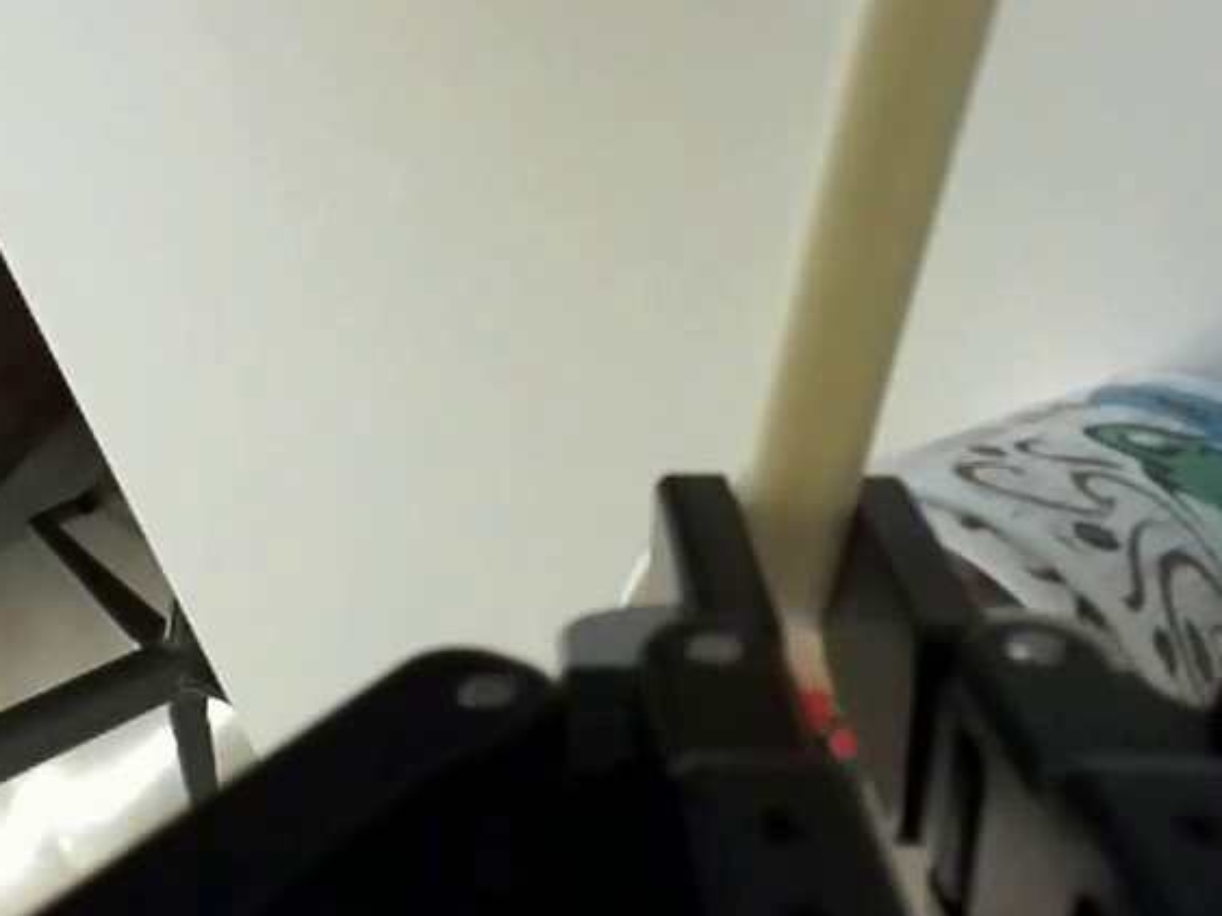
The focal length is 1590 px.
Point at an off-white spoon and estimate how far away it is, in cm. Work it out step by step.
Position in the image: (886, 181)
Opposite edges: (803, 233), (920, 265)
Size in the image = sqrt((920 - 803)^2 + (265 - 233)^2) = 121 px
Actual size ≈ 1.1 cm
Distance from the camera = focal length * actual size / size in the image = 1590 * 1.1 / 121 = 14.5 cm
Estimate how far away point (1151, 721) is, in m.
0.120
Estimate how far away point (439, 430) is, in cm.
44.7
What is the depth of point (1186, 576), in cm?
23.2
